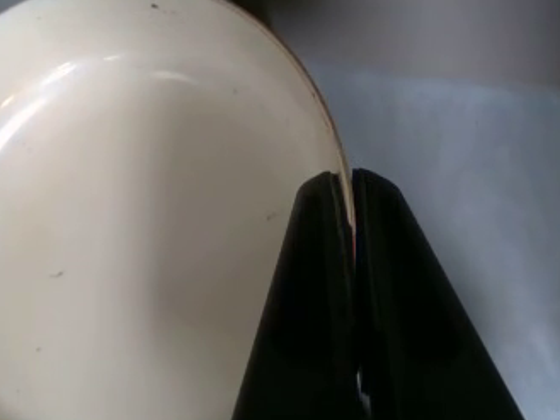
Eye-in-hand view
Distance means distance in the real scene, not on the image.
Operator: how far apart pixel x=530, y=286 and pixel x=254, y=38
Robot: 63.0 centimetres
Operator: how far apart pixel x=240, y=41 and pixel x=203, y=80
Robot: 1.9 centimetres
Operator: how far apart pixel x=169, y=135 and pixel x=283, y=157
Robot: 3.7 centimetres
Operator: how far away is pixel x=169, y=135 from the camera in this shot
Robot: 16.3 centimetres
